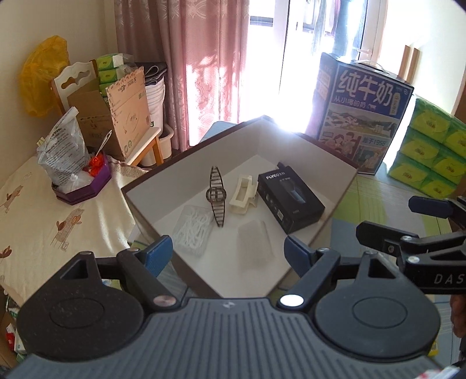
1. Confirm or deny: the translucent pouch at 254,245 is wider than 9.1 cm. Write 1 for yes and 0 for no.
0
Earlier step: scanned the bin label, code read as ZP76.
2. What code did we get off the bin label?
ZP76
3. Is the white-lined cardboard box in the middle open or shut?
Open at the top
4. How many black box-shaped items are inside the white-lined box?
There is one.
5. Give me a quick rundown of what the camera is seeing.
A black gripper is over a cluttered table with a white-lined cardboard box holding a few items, with more boxes, bags and a pinkish curtain around it.
